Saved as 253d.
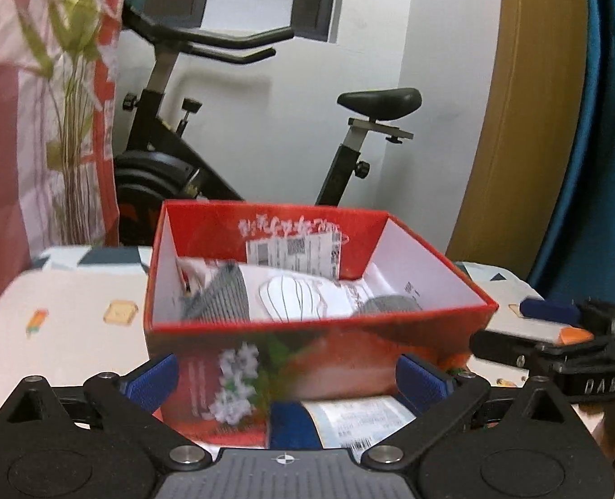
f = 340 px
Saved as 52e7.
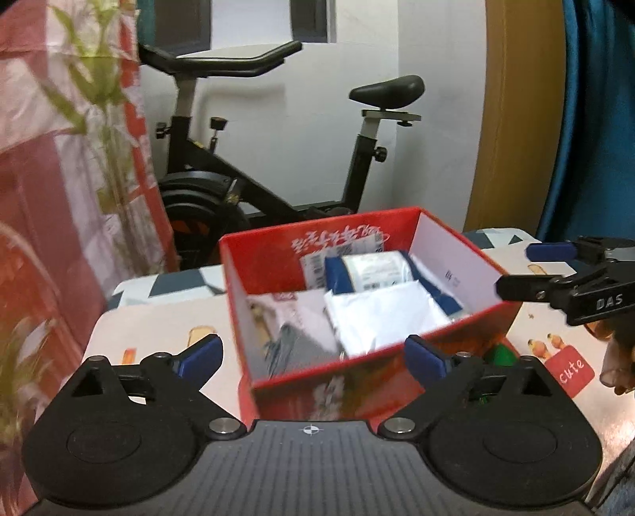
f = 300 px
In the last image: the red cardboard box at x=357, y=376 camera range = 8.9 in
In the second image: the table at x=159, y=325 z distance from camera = 16.3 in
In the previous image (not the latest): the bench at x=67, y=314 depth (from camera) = 13.4 in
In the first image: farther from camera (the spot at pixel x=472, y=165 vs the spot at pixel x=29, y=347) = the spot at pixel x=472, y=165
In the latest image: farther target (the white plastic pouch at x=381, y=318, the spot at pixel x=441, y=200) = the spot at pixel x=441, y=200
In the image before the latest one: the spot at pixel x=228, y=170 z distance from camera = 46.6 in
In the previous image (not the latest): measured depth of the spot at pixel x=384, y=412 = 9.3 in
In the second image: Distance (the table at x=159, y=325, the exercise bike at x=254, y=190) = 24.0 in
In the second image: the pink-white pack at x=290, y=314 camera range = 13.7 in
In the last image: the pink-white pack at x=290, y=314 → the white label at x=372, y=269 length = 5.2 in
